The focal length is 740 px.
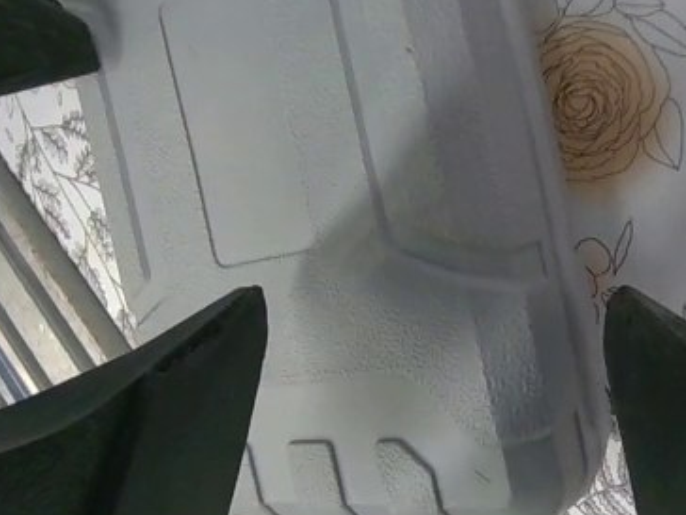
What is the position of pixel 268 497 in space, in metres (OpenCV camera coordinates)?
(-0.017, 0.058, 0.185)

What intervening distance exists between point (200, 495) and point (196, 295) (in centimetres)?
7.5

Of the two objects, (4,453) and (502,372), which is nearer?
(4,453)

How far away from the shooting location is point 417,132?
5.57 inches

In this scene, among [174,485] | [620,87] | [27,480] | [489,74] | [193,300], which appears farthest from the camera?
[193,300]

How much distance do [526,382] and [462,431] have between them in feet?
0.06

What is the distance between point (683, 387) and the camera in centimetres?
9.9

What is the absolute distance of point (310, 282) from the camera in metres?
0.16

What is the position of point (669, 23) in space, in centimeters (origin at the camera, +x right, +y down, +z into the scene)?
(7.2, -5.2, 15.3)

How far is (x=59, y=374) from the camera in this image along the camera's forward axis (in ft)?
1.04

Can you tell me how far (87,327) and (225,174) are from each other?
0.496 feet

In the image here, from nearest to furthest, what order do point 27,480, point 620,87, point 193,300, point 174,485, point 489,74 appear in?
point 27,480, point 174,485, point 489,74, point 620,87, point 193,300

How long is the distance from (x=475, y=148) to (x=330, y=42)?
0.04 m

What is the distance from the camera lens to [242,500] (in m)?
0.19

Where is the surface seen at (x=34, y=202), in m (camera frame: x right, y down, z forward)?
(-0.120, -0.022, 0.305)

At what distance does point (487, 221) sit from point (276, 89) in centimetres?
5.5

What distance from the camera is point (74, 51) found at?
17.8cm

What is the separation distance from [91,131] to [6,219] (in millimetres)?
138

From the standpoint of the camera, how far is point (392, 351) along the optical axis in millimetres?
154

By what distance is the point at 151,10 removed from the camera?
0.18m

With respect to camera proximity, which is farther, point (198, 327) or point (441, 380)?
point (441, 380)

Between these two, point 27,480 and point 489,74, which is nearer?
point 27,480

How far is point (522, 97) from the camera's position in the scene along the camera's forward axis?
145 mm
